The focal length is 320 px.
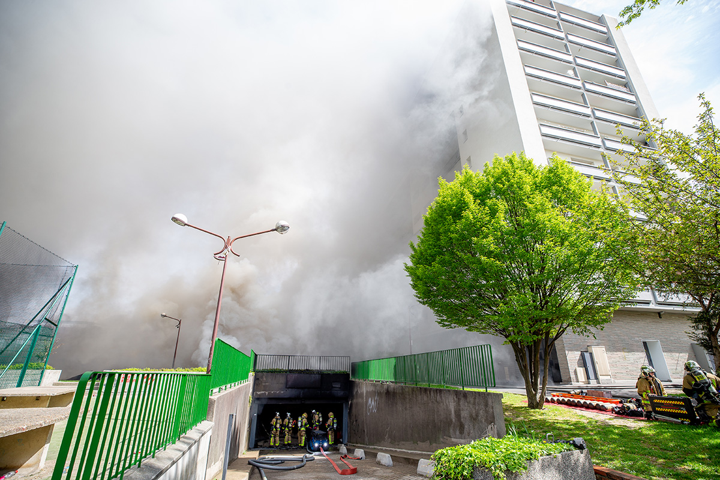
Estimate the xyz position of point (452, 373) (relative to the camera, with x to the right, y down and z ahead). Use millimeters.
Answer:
(3224, 4673, 11188)

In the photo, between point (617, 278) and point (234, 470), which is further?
point (617, 278)

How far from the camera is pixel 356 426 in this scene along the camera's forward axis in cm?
1884

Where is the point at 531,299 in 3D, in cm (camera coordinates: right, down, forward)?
(577, 201, 1077)

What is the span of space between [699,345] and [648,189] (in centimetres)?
2139

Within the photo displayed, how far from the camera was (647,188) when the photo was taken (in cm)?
876

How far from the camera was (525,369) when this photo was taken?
11.7 meters

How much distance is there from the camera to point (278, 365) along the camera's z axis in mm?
25312

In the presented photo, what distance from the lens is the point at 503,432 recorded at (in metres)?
7.71

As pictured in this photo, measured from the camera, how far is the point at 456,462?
15.1ft

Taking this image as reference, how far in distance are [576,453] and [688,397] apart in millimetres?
6124

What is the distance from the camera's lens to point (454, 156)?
38.6 meters

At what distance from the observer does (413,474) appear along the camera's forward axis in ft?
29.5

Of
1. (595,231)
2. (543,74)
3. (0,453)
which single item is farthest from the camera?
(543,74)

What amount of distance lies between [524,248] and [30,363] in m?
15.2

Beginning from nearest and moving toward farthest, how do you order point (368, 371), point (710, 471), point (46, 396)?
point (46, 396) < point (710, 471) < point (368, 371)

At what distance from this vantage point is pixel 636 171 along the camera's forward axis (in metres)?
9.20

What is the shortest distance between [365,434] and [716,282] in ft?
50.8

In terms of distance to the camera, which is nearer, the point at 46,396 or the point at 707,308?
the point at 46,396

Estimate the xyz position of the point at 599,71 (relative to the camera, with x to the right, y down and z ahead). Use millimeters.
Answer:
(24934, -17507, 33250)

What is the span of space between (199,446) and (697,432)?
1020cm

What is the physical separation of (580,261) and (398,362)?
8.72 metres
